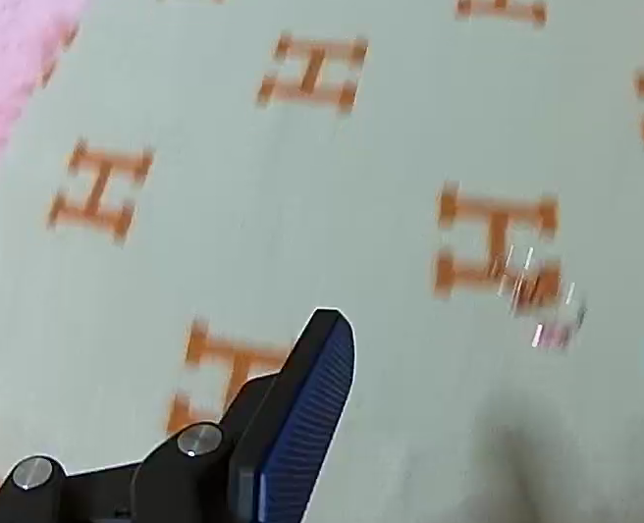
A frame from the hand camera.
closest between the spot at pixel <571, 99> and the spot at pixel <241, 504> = The spot at pixel <241, 504>.
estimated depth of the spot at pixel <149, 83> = 282 mm.
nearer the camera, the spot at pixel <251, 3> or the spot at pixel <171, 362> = The spot at pixel <171, 362>.
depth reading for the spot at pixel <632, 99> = 235 mm.
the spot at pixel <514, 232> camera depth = 217 mm.
